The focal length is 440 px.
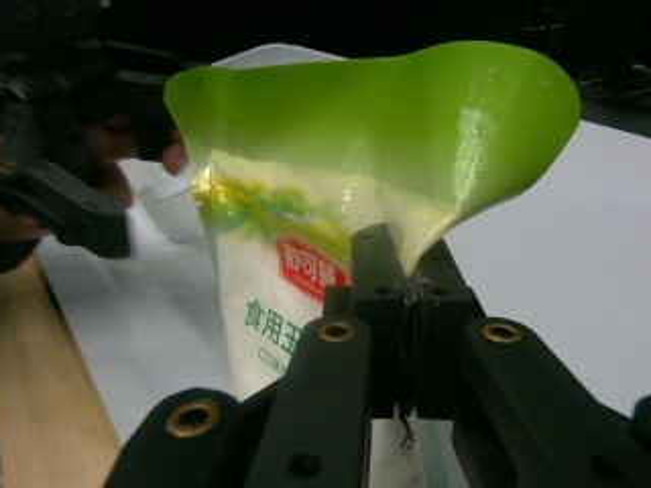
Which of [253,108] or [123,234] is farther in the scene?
[123,234]

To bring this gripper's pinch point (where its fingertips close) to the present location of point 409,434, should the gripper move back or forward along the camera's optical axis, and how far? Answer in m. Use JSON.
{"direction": "back", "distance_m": 0.026}

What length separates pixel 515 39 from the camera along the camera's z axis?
5.256 ft

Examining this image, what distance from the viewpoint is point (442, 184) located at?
9.4 cm

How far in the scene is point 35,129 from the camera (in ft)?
0.625

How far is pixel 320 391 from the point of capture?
0.059 metres

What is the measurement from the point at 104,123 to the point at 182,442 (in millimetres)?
216

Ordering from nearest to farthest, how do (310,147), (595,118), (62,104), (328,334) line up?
(328,334), (310,147), (62,104), (595,118)

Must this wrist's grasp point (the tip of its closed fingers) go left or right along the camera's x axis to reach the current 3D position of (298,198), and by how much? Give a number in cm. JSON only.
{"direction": "left", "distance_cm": 2.3}

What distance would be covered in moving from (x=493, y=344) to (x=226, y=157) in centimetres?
10.9

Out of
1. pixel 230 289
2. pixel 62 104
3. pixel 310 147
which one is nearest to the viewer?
pixel 310 147

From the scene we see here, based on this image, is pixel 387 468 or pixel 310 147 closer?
pixel 387 468

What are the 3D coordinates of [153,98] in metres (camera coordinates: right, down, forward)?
(-0.085, -0.073, 0.225)

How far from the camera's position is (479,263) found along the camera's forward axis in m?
0.329

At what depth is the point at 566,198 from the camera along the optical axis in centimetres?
36.7

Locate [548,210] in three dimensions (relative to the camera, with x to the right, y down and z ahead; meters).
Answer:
(0.186, -0.028, 0.359)

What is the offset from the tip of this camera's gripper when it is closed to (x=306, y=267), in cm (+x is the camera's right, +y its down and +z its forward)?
(-2.0, 0.0, 1.6)

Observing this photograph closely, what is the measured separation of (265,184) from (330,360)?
0.083 metres

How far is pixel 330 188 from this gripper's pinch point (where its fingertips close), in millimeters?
29

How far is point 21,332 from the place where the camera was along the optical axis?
371 millimetres

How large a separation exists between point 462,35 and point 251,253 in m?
1.777

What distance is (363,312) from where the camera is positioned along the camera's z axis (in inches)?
3.08

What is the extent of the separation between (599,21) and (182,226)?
207.1cm

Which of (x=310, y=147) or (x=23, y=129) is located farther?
(x=23, y=129)

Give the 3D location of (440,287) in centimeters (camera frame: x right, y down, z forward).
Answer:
(2.1, 0.8, 8.0)

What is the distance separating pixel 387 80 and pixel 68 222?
0.128 meters

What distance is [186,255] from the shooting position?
1.297 feet
